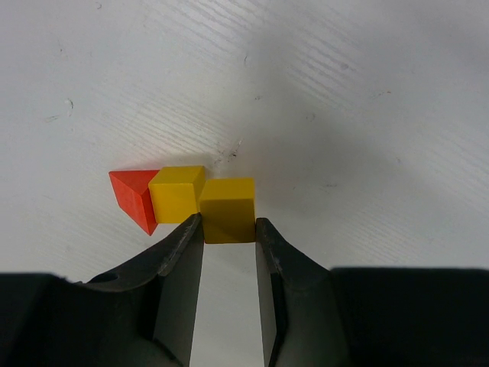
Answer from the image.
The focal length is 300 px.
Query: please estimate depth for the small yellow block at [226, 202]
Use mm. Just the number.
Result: 141
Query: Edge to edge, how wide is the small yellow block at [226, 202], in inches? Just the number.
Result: 1
